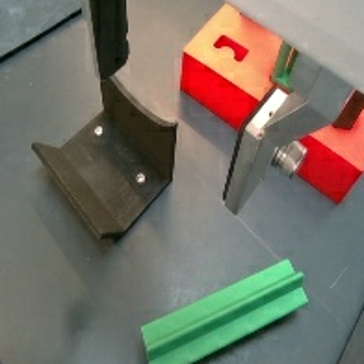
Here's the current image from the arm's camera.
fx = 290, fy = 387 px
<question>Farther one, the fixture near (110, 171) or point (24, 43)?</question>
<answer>point (24, 43)</answer>
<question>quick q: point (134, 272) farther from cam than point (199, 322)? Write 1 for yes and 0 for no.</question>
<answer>1</answer>
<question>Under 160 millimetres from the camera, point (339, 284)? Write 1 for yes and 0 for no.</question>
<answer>0</answer>
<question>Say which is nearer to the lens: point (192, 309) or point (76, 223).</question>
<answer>point (192, 309)</answer>
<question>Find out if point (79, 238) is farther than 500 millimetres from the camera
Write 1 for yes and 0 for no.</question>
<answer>0</answer>
